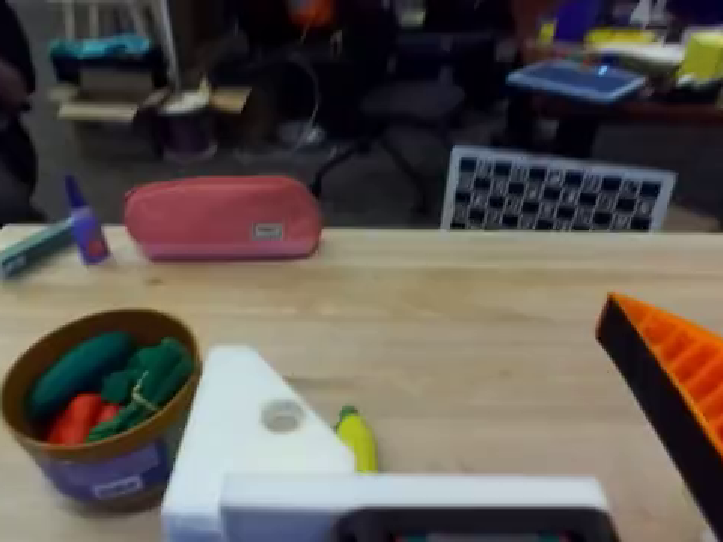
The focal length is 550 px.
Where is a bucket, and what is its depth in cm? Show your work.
Position in the image: (107, 473)
Opposite edges: (65, 496), (122, 311)
Size in the image = √((122 − 65)² + (496 − 311)²) = 194 px
Real size ≈ 14.9 cm
Depth = focal length × real size ÷ size in the image = 550 × 14.9 ÷ 194 = 42.2 cm
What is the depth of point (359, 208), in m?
2.630
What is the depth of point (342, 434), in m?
0.442
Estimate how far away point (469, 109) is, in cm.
344.5
